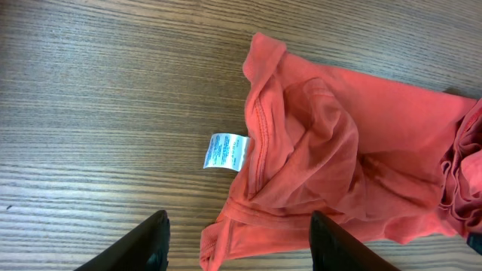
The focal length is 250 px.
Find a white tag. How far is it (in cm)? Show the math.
Location: (228, 145)
Edges: (208, 149), (244, 156)
Span in pixels = sqrt((244 - 208)**2 + (156 - 149)**2) = 37 px
Actual span ~ 3.3 cm
Distance from the camera = focal length * actual span / span in pixels = 250 * 3.3 / 37 = 22.3 cm
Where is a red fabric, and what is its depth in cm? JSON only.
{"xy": [355, 156], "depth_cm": 22.6}
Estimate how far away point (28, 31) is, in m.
0.169
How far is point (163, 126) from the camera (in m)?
0.207
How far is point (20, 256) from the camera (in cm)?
21.3
